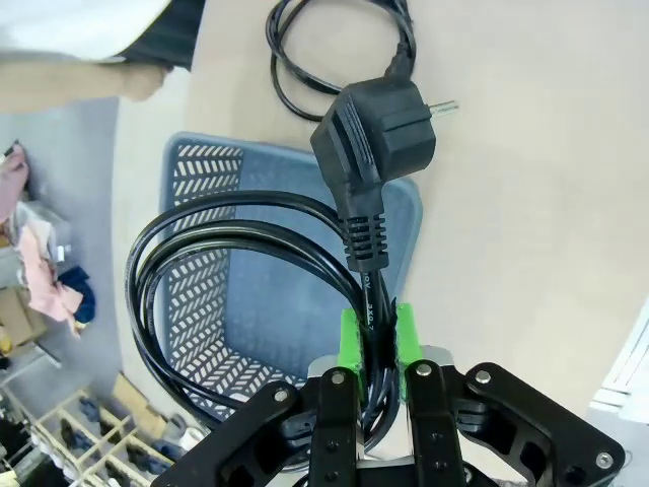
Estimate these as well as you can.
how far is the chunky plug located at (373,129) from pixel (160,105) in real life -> approximately 68 inches
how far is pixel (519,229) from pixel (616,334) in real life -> approximately 7 inches
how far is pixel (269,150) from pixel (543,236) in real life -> approximately 11 inches
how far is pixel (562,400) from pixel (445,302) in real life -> approximately 8 inches
